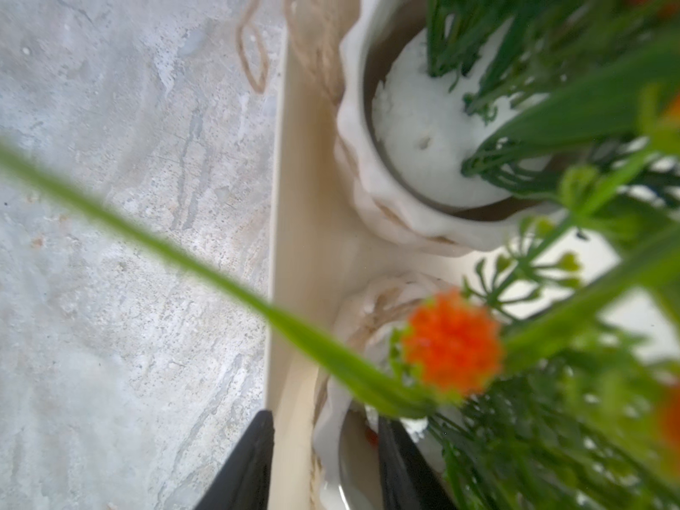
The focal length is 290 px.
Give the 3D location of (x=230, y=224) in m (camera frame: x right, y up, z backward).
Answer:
(-0.068, 0.018, -0.171)

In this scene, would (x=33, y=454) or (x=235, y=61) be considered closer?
(x=235, y=61)

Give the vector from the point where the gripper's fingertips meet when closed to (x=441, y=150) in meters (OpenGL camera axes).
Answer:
(0.041, 0.087, -0.012)

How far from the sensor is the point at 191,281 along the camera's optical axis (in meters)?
0.175

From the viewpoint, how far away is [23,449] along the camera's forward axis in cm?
19.1

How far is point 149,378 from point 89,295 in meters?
0.066

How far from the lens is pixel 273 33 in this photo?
0.537ft

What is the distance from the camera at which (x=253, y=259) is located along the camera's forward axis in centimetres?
17.1

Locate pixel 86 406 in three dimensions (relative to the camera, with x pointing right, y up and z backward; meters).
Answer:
(-0.175, -0.097, -0.185)

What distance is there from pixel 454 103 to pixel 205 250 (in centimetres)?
15.0

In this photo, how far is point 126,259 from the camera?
0.177 metres

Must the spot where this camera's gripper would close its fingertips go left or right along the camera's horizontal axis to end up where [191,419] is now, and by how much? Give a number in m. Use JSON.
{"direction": "left", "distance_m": 0.092}

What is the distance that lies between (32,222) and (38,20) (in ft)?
0.393

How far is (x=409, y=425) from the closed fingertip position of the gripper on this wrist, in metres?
0.032

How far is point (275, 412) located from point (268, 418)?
0.082 m

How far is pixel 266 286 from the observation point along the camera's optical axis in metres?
0.173

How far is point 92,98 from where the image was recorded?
6.78 inches

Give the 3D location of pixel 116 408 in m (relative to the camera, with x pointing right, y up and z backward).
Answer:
(-0.152, -0.097, -0.184)

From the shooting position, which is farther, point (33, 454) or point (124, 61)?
point (33, 454)

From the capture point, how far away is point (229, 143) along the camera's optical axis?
0.168 meters

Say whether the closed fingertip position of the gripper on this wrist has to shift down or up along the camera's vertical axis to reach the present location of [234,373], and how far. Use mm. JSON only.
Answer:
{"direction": "down", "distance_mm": 19}

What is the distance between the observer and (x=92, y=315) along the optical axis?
18.1cm

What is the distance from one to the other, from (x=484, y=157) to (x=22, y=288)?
0.930ft

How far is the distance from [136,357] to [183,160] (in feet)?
0.407
